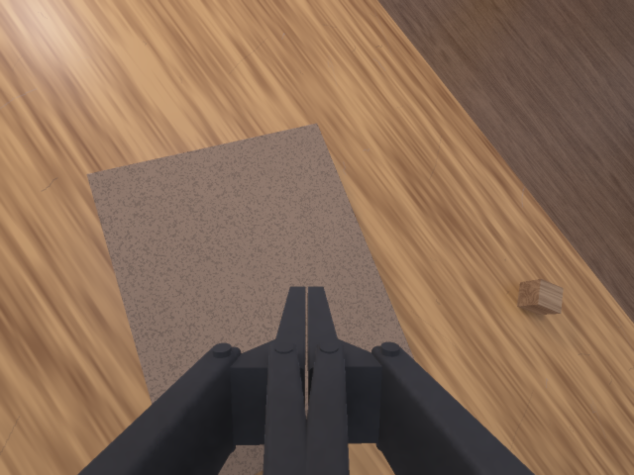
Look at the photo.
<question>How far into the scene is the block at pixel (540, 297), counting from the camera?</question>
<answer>11.0 inches</answer>
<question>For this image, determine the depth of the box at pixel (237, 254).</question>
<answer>9.1 inches</answer>
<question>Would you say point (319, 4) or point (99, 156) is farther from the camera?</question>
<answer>point (319, 4)</answer>
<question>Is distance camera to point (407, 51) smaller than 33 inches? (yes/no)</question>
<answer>yes</answer>
